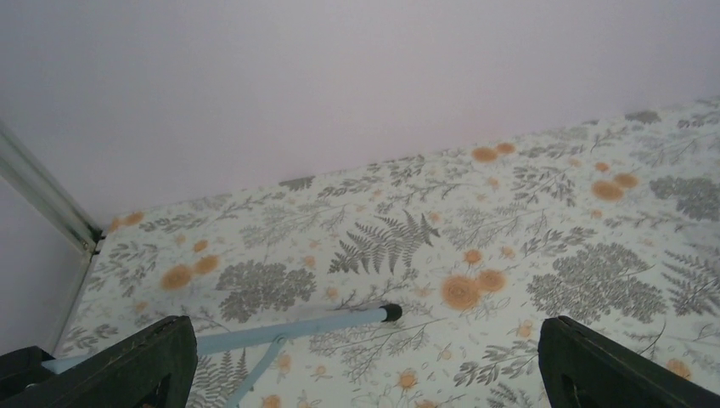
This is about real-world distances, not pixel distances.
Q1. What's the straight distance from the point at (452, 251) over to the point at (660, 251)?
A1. 25.0 centimeters

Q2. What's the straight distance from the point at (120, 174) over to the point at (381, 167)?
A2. 39.4 centimeters

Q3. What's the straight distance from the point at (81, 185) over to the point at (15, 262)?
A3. 12.9 centimeters

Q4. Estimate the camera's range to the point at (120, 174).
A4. 53.6 centimeters

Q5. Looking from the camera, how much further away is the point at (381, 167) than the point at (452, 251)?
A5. 13.1 centimeters

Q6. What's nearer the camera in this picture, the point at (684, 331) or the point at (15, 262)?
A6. the point at (684, 331)

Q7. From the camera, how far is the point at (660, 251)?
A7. 44.4 centimeters

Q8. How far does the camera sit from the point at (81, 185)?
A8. 53.5 centimeters

